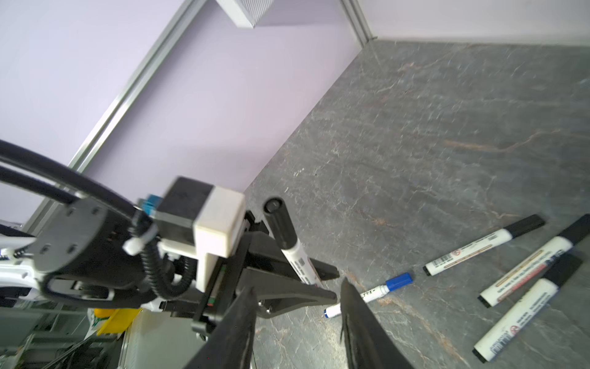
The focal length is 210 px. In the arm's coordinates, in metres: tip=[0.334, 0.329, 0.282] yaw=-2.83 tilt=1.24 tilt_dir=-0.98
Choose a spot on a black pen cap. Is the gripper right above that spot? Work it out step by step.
Black pen cap: at (277, 217)
Spot straight below the gripper: (426, 331)
Gap right in the image: about -0.007 m
Gap up in the image: about 0.037 m
Image right, in the arm's axes = (cos(yaw), sin(yaw)) = (cos(-2.83), sin(-2.83)) = (-0.952, -0.307)
Image up, in the arm's axes = (-sin(yaw), cos(yaw)) = (0.307, -0.952)
Move = gap right * image right + gap up * image up = -0.007 * (-0.952, -0.307) + 0.037 * (0.307, -0.952) = (0.018, -0.033) m
New position = tip + move = (0.334, 0.329) + (0.018, -0.033) = (0.352, 0.296) m
Length of the move = sqrt(0.018^2 + (-0.033)^2) = 0.038 m
Lined up (within 0.02 m)? 0.038 >= 0.02, so no
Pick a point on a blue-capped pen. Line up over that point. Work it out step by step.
Blue-capped pen: at (400, 281)
Spot straight below the gripper: (426, 331)
Gap right in the image: about -0.011 m
Gap up in the image: about 0.055 m
Image right, in the arm's axes = (cos(yaw), sin(yaw)) = (cos(-2.83), sin(-2.83)) = (-0.952, -0.307)
Image up, in the arm's axes = (-sin(yaw), cos(yaw)) = (0.307, -0.952)
Move = gap right * image right + gap up * image up = -0.011 * (-0.952, -0.307) + 0.055 * (0.307, -0.952) = (0.027, -0.049) m
New position = tip + move = (0.334, 0.329) + (0.027, -0.049) = (0.361, 0.280) m
Length of the move = sqrt(0.027^2 + (-0.049)^2) = 0.056 m
Lined up to begin with (within 0.02 m)? 0.056 >= 0.02, so no
